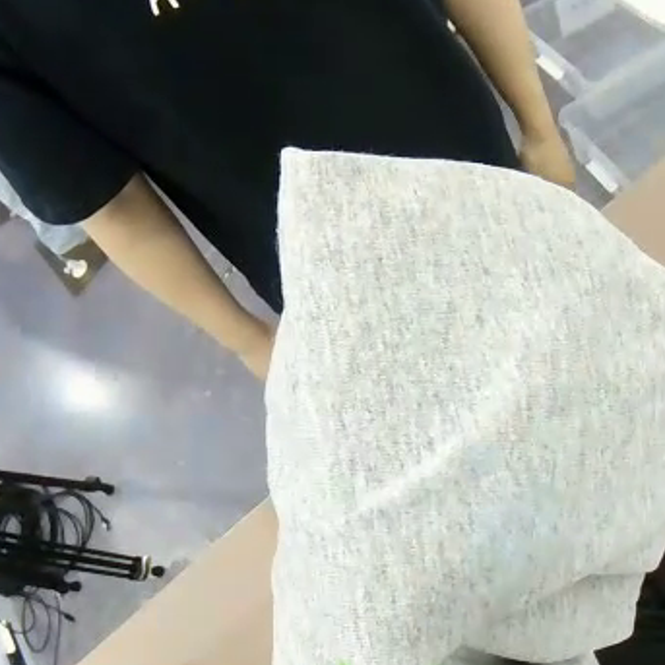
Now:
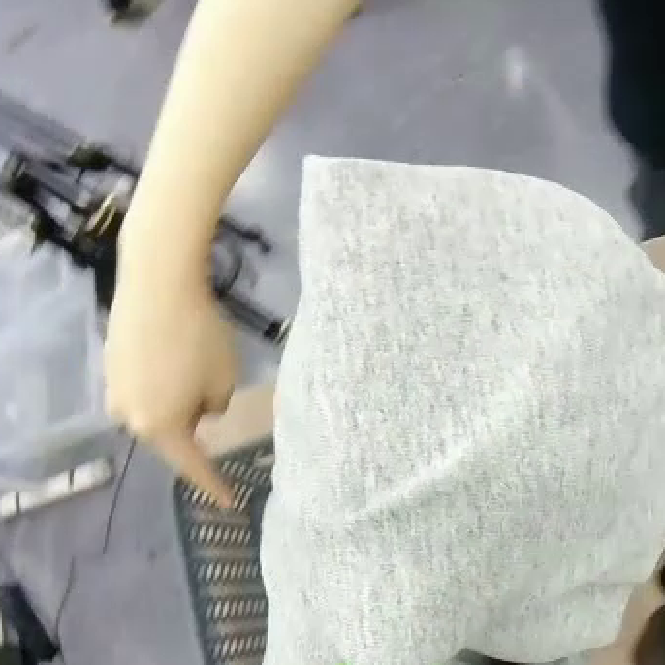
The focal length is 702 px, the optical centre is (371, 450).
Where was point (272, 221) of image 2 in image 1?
[106, 468]
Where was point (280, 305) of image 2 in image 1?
[138, 541]
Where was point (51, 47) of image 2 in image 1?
out of view
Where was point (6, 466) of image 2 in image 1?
out of view
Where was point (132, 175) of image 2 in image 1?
out of view
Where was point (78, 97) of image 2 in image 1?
out of view
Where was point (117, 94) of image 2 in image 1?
out of view
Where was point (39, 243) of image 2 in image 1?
out of view
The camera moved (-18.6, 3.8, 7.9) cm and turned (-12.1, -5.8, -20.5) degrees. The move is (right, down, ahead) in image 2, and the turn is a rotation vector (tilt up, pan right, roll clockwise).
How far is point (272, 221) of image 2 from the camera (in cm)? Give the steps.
Same point in image 1: (106, 468)
Lens distortion: too large to triangulate
Estimated depth ≈ 183.4 cm
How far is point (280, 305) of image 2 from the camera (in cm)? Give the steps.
Same point in image 1: (138, 541)
Lens distortion: too large to triangulate
Estimated depth ≈ 177.0 cm
